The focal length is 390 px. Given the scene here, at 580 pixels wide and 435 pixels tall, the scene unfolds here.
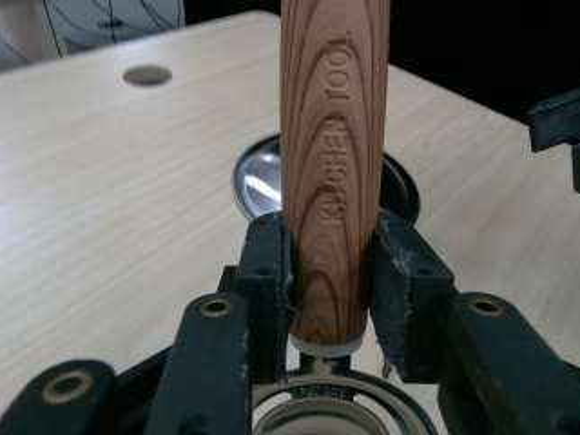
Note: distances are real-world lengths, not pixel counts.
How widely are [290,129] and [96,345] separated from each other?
0.18 meters

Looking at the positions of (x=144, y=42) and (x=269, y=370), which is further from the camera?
(x=144, y=42)

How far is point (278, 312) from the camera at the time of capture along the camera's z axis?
3.02 inches

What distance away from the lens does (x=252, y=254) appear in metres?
0.09

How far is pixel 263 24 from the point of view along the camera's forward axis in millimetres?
551

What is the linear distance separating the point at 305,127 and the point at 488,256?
0.810 feet

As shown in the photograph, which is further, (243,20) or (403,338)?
(243,20)

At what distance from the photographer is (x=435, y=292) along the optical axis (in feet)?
0.24

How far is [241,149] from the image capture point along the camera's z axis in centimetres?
34.1

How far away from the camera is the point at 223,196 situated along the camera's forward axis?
297 millimetres

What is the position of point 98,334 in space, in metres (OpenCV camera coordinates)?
(-0.102, 0.062, 0.211)

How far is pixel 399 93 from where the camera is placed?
450 mm

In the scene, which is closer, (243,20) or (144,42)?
(144,42)

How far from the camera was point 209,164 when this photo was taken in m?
0.32

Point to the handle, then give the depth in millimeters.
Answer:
(332,171), 89 millimeters

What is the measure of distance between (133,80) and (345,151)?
38.0 centimetres

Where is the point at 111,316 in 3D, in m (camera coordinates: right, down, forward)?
(-0.099, 0.055, 0.219)

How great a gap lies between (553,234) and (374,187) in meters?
0.29
